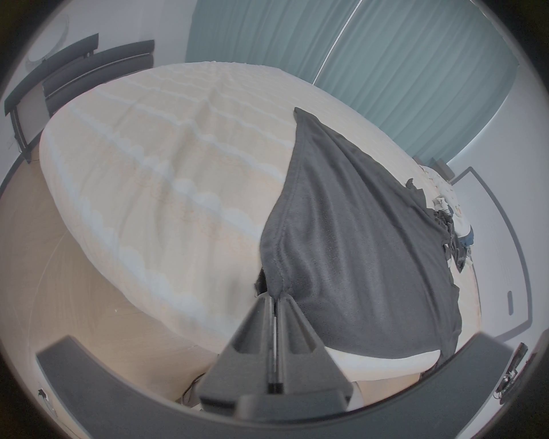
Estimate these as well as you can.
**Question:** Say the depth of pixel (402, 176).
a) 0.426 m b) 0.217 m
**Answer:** a

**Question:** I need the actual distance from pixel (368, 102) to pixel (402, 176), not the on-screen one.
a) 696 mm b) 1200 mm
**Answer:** b

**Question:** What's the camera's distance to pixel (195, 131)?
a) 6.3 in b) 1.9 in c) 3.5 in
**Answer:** a

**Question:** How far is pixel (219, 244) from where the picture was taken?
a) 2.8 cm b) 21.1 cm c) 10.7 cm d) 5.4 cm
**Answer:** c

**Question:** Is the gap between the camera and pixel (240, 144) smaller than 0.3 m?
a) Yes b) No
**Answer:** a

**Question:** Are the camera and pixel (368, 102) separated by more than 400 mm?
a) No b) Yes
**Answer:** b

